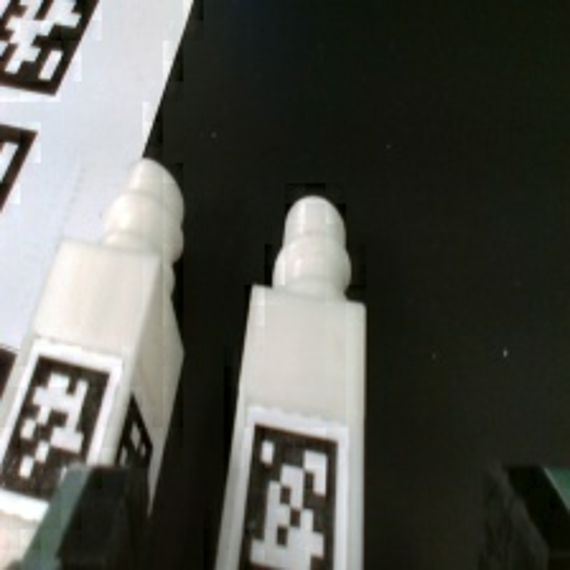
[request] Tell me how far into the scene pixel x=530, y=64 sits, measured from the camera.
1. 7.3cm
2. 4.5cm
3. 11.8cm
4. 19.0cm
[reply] 4
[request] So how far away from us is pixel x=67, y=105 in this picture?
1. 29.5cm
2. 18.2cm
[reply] 2
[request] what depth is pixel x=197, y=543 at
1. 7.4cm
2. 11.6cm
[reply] 2
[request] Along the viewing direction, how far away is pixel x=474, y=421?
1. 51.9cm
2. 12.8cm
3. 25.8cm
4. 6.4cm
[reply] 2
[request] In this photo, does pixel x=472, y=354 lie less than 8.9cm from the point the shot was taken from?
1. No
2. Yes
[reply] 1
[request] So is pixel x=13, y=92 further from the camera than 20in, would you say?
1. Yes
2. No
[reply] 2
